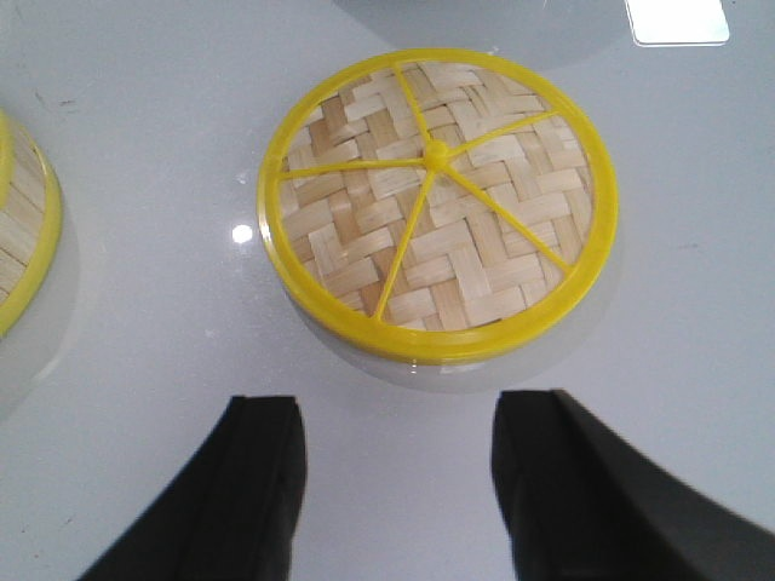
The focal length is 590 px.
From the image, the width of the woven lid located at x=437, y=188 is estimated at 21.6 centimetres.
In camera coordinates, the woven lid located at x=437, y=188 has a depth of 34.5 centimetres.
